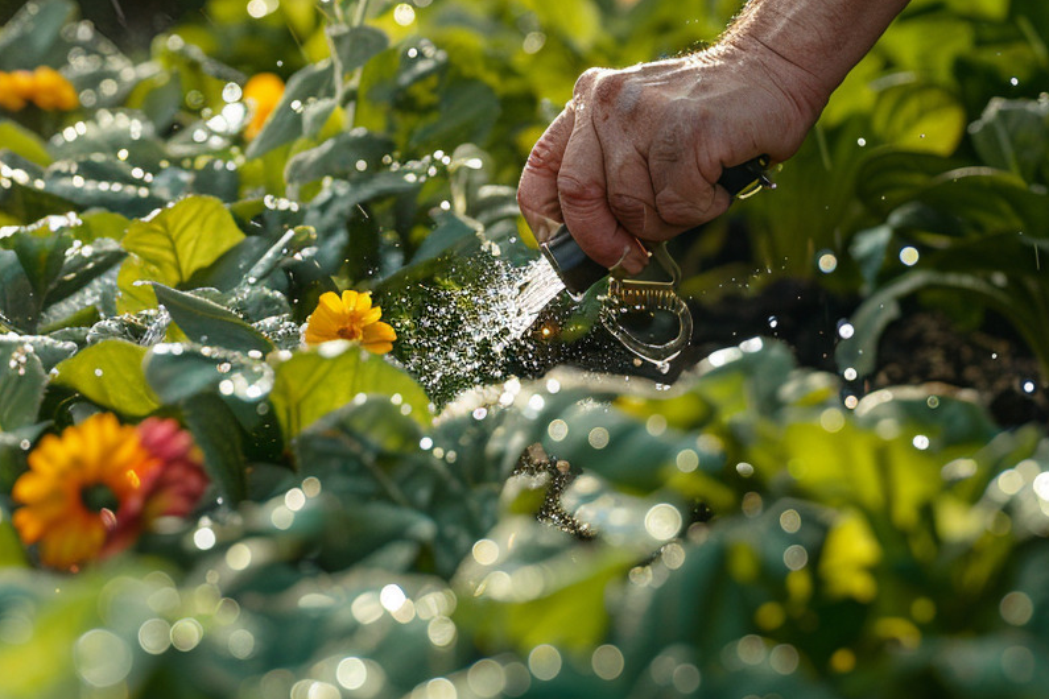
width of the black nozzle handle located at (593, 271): 2.9 centimetres.
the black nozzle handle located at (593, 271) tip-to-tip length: 10.5 centimetres.
